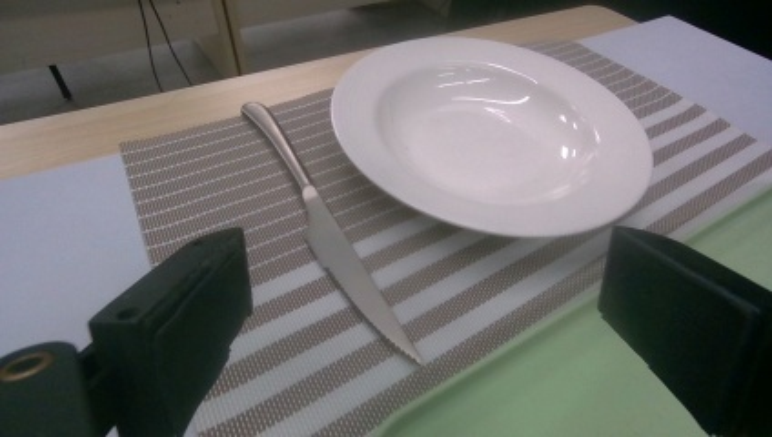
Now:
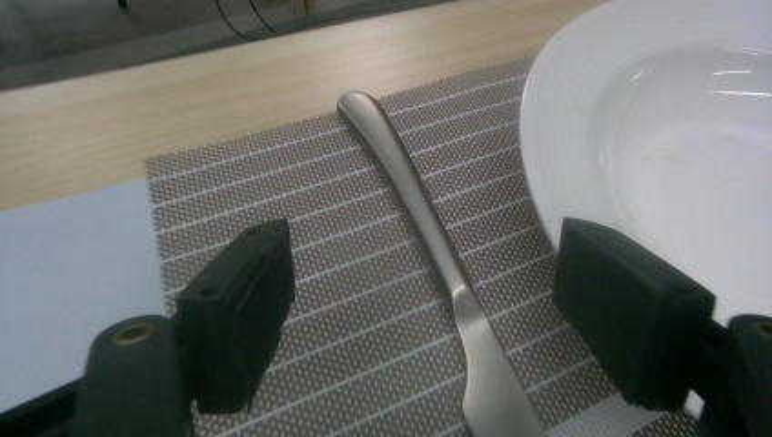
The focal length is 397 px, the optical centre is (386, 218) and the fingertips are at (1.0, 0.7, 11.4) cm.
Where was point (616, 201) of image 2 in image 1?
[394, 139]
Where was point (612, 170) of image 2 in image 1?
[395, 127]
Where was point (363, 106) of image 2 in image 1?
[256, 108]
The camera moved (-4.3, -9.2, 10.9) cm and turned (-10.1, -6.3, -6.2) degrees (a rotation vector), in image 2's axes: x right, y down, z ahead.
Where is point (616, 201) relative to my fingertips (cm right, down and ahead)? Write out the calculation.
Same point in image 1: (394, 139)
Lens distortion: small
With the camera's turn undone = (394, 139) rotated by (10.1, 6.3, 6.2) degrees = (453, 66)
Shift in x = 453 - 616 = -163 px
Pixels from centre = 453 - 386 = 67 px
Depth = (focal length × move right - pixels from centre × move ahead) / shift = (397 × (-4.3) - 67 × 10.9) / (-163) = (-1707.1 - 730.3) / (-163) = -2437.4 / (-163) = 15.0 cm
Right of the camera = (x - centre x) × depth / focal length = (616 - 386) × 15.0 / 397 = 8.7 cm
Down from the camera = (y - centre y) × depth / focal length = (201 - 218) × 15.0 / 397 = -0.6 cm
From the fingertips = (right, down, depth) - fingertips = (8.7, -0.6, 15.0) - (1.0, 0.7, 11.4) = (7.7, -1.3, 3.6) cm
Is that point where the fingertips would close? no
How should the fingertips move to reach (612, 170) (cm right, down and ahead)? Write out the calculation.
Same point in image 1: (395, 127)
Lens distortion: small
With the camera's turn undone = (395, 127) rotated by (10.1, 6.3, 6.2) degrees = (455, 52)
Shift in x = 455 - 612 = -157 px
Pixels from centre = 455 - 386 = 69 px
Depth = (focal length × move right - pixels from centre × move ahead) / shift = (397 × (-4.3) - 69 × 10.9) / (-157) = (-1707.1 - 752.1) / (-157) = -2459.2 / (-157) = 15.7 cm
Right of the camera = (x - centre x) × depth / focal length = (612 - 386) × 15.7 / 397 = 8.9 cm
Down from the camera = (y - centre y) × depth / focal length = (170 - 218) × 15.7 / 397 = -1.9 cm
From the fingertips = (right, down, depth) - fingertips = (8.9, -1.9, 15.7) - (1.0, 0.7, 11.4) = (7.9, -2.6, 4.3) cm
Is that point where the fingertips would close? no
